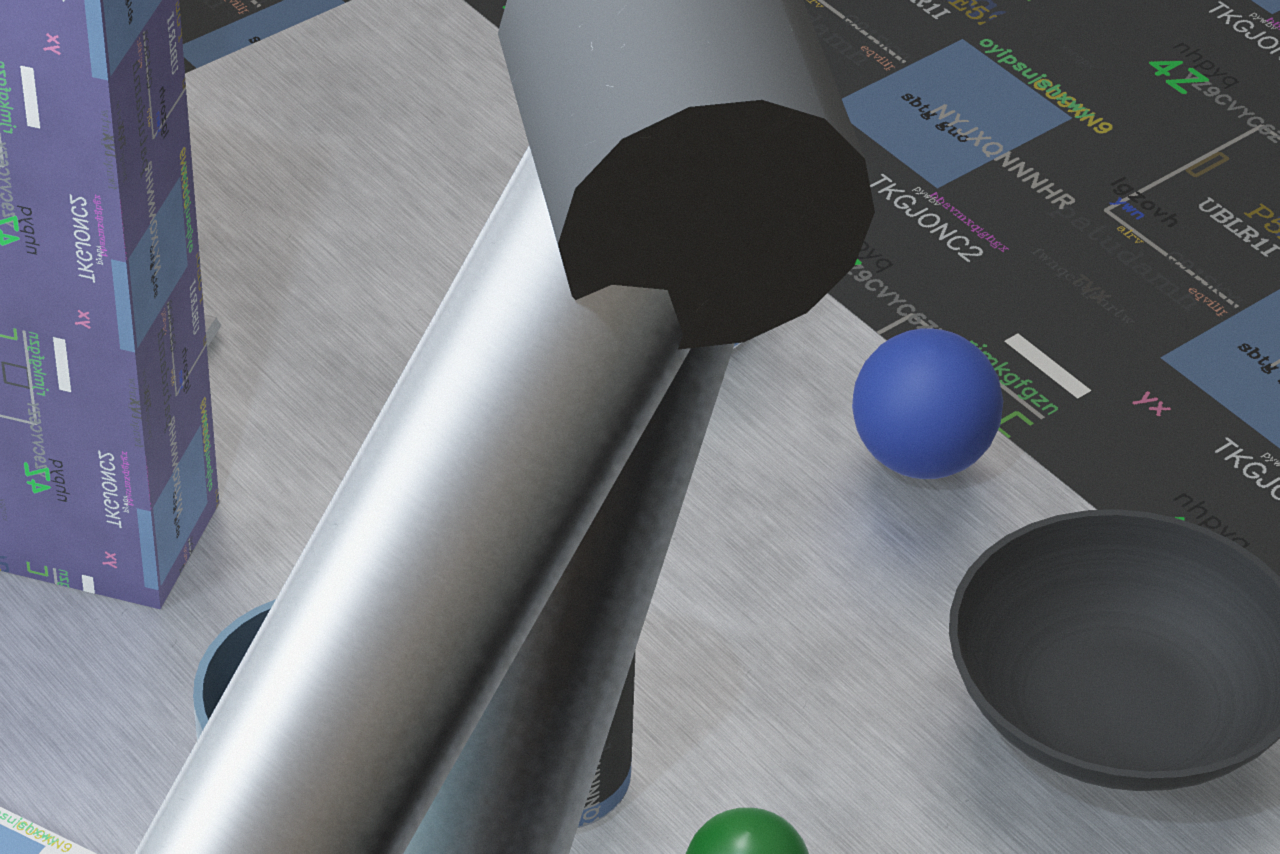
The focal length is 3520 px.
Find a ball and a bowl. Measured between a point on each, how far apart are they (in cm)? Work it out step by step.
Ball: at (927, 403), depth ≈ 130.2 cm
Bowl: at (1123, 648), depth ≈ 127.4 cm
Gap in the image plane ≈ 11.2 cm
Depth gap = 130.2 - 127.4 = 2.8 cm
Straight-line distance = √(gap in the image plane² + depth gap²) = √(11.2² + 2.8²) = 11.5 cm
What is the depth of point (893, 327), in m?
2.345
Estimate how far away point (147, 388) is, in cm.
121.4
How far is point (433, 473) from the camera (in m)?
0.686
